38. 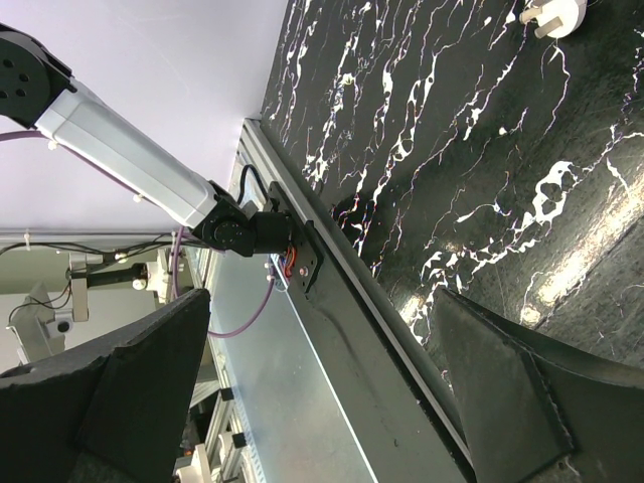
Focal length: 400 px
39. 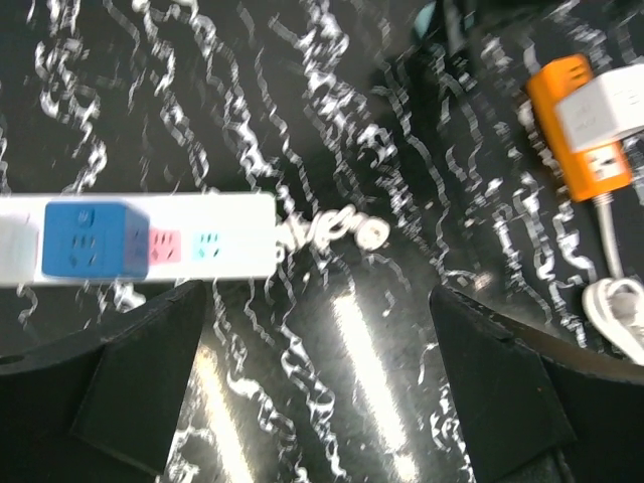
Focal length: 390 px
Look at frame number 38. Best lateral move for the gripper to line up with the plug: right.
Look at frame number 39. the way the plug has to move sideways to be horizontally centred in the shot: right.
